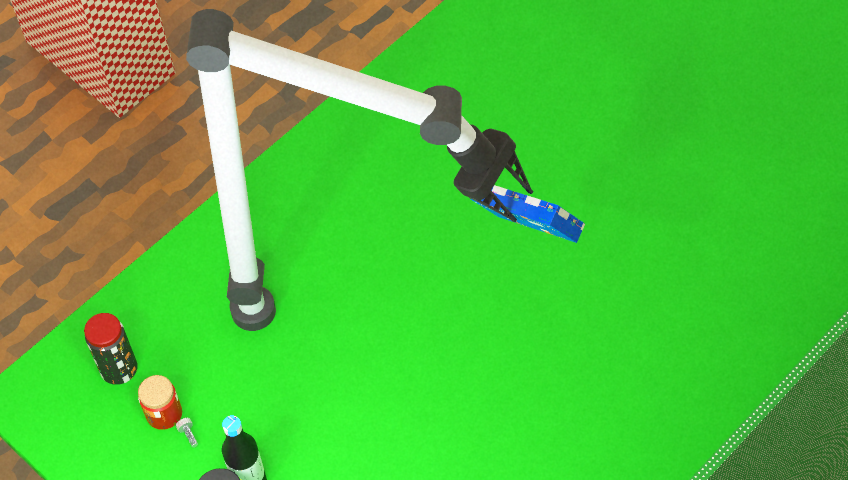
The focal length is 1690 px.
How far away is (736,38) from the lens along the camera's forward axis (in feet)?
11.316

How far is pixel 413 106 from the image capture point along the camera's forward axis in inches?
101.20

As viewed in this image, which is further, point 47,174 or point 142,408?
point 47,174

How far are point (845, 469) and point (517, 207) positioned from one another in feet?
3.844

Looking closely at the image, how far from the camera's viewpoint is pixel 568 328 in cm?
310.2

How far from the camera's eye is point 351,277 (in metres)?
3.182

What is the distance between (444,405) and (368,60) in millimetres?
1577

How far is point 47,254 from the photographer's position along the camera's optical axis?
4.115 meters

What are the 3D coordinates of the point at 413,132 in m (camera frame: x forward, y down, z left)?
(3.357, -0.214, 0.021)

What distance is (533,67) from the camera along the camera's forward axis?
3.432 meters

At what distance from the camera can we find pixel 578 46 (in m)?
3.456

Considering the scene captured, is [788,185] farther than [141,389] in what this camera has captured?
Yes

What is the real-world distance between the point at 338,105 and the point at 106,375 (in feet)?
2.438

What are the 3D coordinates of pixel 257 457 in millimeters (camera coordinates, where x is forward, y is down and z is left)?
(2859, 369, 282)

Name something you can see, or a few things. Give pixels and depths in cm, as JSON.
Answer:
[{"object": "box", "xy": [537, 214], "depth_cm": 275.8}, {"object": "jar", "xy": [159, 402], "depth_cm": 294.9}]

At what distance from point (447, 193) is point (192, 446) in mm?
705

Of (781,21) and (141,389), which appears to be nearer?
(141,389)

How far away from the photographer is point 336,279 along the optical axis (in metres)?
3.181
